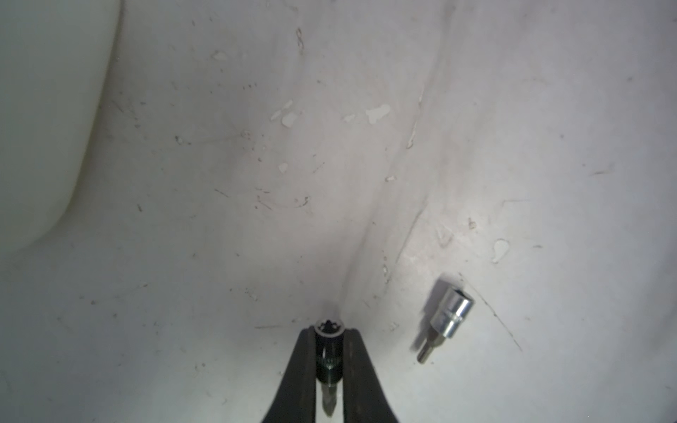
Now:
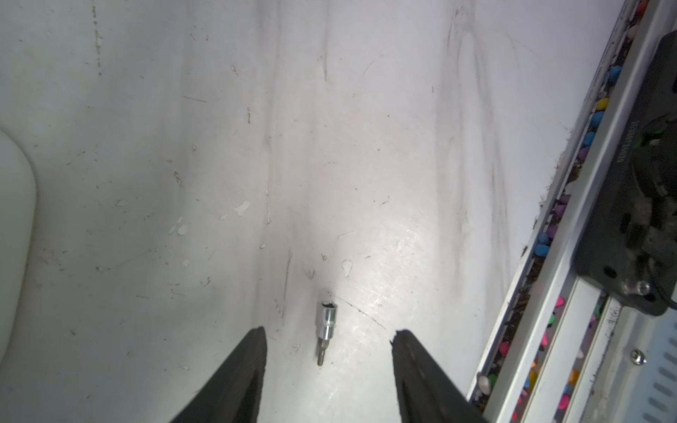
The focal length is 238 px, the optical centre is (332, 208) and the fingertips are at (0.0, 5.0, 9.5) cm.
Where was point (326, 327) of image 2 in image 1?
[449, 320]
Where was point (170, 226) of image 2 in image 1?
[274, 109]
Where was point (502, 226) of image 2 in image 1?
out of view
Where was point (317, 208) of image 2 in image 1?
[488, 148]
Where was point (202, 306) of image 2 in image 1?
[290, 231]
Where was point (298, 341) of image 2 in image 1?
[397, 319]
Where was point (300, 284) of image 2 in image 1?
[424, 249]
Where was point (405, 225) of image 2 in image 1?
[618, 219]
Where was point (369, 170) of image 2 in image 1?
[596, 111]
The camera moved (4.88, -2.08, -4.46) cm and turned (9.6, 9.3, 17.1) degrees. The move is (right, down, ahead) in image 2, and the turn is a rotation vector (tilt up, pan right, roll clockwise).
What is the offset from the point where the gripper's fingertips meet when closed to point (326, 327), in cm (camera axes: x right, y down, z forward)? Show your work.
Match in image 1: (449, 320)
Lens distortion: small
Without the rotation = (449, 320) rotated by (-9.6, -9.3, -17.1) degrees = (445, 326)
Shift in x = 445 - 326 = 119 px
Pixels from centre = 445 - 332 = 113 px
Depth = (focal length * move right - pixels from centre * move ahead) / shift = (238 * 4.88 - 113 * (-4.46)) / 119 = (1161.44 - (-503.98)) / 119 = 1665.42 / 119 = 14.0 cm
Right of the camera: about -0.4 cm
Down from the camera: about 6.5 cm
From the fingertips = (right, down, depth) - fingertips = (-0.4, 6.5, 14.0) - (0.0, 5.0, 9.5) = (-0.4, 1.5, 4.5) cm
Would closing now pinch that exact spot? no
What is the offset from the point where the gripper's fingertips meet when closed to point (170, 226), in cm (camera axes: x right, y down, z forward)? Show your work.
Match in image 1: (274, 109)
Lens distortion: small, but non-square pixels can throw off triangulation
Depth by eye: about 14.1 cm
Right of the camera = (x - centre x) * depth / focal length = (170 - 332) * 14.1 / 238 = -9.6 cm
Down from the camera = (y - centre y) * depth / focal length = (226 - 208) * 14.1 / 238 = 1.1 cm
From the fingertips = (right, down, depth) - fingertips = (-9.6, 1.1, 14.1) - (0.0, 5.0, 9.5) = (-9.6, -3.9, 4.6) cm
Would closing now pinch that exact spot? no
